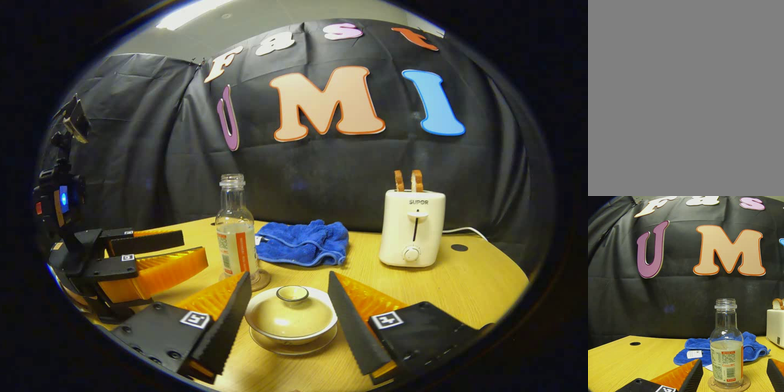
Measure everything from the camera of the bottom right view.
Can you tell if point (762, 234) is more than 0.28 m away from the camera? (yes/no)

Yes

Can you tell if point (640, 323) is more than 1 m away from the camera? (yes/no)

No

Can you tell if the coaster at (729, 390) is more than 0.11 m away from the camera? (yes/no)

Yes

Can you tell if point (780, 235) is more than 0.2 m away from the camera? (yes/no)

Yes

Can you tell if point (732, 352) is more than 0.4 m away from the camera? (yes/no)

No

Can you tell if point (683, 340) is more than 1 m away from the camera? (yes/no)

No

